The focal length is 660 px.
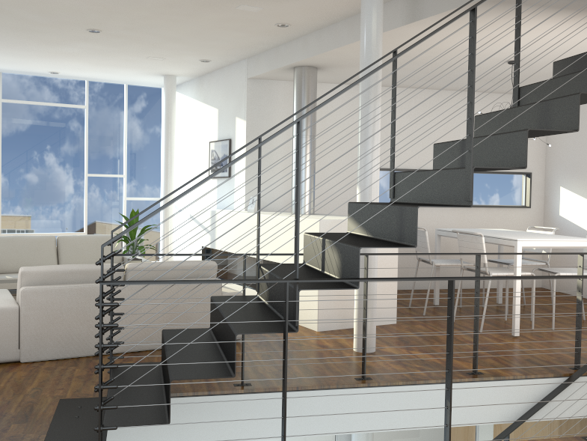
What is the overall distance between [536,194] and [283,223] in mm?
3591

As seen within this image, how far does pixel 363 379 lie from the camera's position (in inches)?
147

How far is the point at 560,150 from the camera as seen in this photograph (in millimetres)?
7328

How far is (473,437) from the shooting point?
4783mm

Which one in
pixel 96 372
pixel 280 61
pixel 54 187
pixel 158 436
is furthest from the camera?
pixel 54 187

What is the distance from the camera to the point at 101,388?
2396 mm

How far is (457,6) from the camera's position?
4069 millimetres

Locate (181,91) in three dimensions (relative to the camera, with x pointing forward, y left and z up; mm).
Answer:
(8488, 1438, 1650)

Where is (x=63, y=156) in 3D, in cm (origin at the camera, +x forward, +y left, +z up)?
(831, 288, 80)

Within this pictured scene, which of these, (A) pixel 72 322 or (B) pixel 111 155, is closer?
(A) pixel 72 322

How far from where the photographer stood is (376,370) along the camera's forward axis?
392 centimetres

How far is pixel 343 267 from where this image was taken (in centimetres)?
285

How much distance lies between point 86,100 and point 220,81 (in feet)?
6.80

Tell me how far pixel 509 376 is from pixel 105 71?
579 centimetres

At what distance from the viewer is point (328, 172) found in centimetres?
702

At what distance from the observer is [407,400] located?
3716 mm

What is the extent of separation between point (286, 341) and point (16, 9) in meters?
3.89

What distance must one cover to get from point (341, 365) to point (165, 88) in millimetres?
4883

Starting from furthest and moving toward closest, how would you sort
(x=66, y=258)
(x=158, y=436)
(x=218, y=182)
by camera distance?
1. (x=218, y=182)
2. (x=66, y=258)
3. (x=158, y=436)

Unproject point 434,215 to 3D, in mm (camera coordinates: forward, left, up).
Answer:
(7317, -1553, 58)

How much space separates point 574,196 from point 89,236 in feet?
16.8

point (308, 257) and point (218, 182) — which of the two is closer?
point (308, 257)

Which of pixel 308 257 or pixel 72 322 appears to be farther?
pixel 72 322
